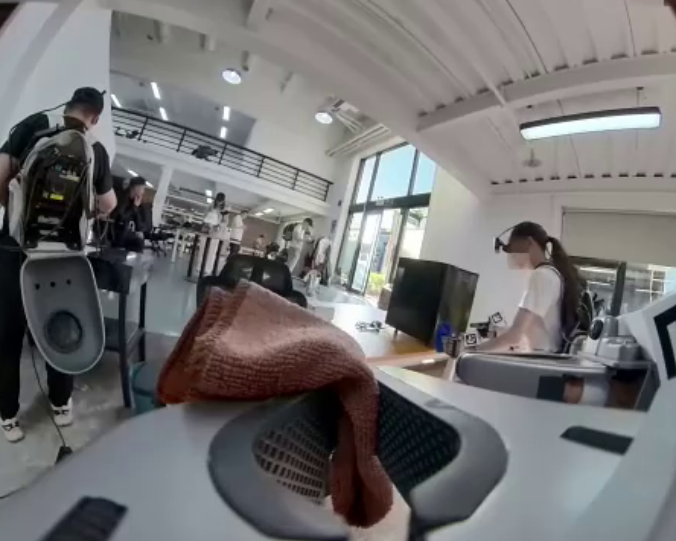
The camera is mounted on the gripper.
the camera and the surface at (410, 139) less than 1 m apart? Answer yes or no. no
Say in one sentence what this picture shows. A reddish-brown cloth is held in a gripper inside a bright, open workspace where several people are busy.
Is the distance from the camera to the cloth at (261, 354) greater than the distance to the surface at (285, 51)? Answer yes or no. no
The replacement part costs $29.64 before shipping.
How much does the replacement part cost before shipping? It costs $29.64.
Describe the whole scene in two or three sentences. A wide-angle view shows a large white room with a railed upper level, tall windows and ceiling lights. A gripper in the foreground holds a reddish-brown textured cloth. A person wearing a backpack-like device stands on the left, a person with a ponytail is at a table on the right, and more people are in the background.
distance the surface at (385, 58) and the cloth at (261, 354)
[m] 2.42 m
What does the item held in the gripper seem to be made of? Soft, textured fabric
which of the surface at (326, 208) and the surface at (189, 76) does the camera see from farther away the surface at (326, 208)
